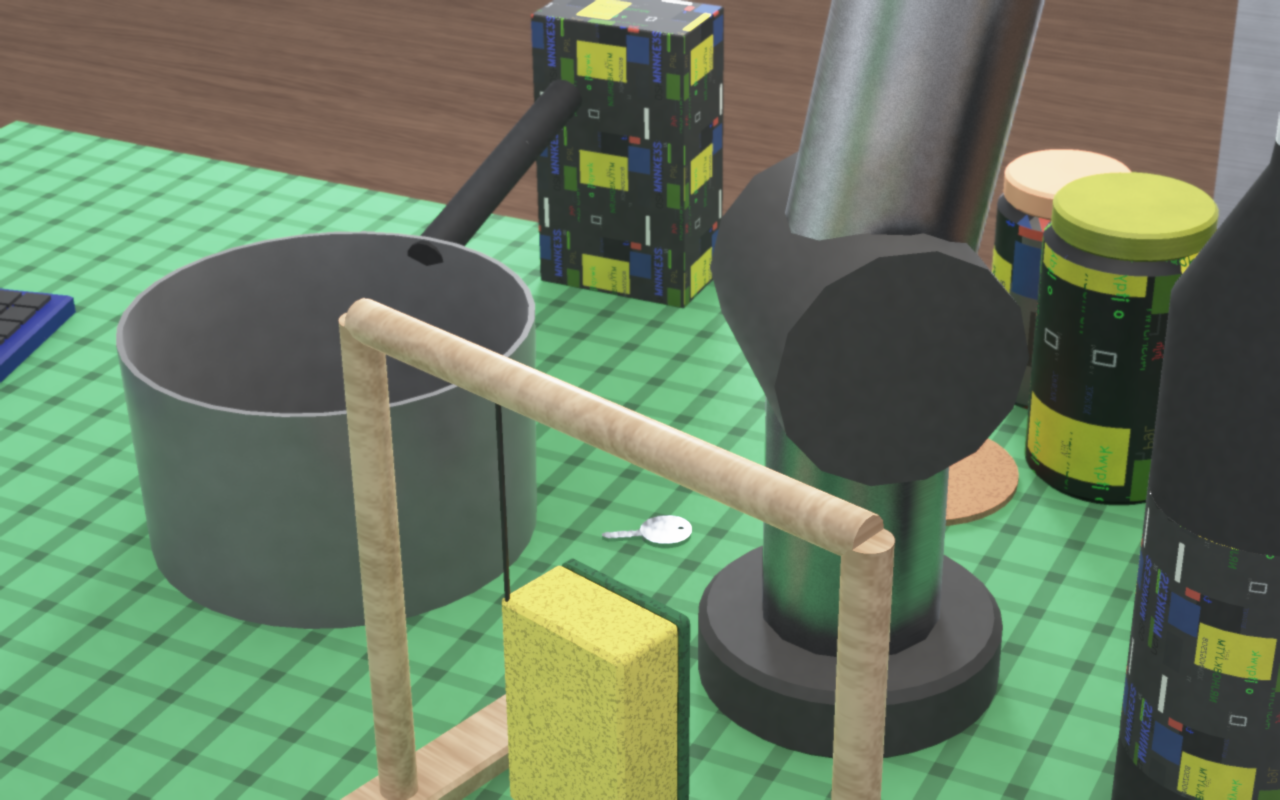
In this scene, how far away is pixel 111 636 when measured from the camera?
1.002 meters

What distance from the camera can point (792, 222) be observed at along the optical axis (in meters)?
0.856

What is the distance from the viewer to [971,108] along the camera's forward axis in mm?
809

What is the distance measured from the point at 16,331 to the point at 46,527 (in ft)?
0.669

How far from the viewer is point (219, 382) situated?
1126 millimetres

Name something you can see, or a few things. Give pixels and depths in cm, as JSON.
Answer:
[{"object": "pot", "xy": [288, 477], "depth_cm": 96.4}, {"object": "jar", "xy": [1107, 328], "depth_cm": 104.3}]

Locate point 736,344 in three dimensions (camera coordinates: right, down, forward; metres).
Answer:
(0.056, -0.032, 1.257)

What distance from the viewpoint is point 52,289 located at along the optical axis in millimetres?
1333

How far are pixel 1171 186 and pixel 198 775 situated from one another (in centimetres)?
54.7

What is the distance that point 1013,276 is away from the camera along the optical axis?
1.150m

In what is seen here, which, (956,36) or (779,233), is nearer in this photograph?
(956,36)

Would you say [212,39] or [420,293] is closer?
[420,293]

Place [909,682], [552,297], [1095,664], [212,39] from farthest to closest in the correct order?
[212,39] → [552,297] → [1095,664] → [909,682]

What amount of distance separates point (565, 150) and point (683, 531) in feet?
1.016

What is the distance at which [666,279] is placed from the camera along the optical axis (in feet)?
4.247

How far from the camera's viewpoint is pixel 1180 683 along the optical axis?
2.658ft

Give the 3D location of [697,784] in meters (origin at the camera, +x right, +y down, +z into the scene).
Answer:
(0.024, 0.161, 0.902)

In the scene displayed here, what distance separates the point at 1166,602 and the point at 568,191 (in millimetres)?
584
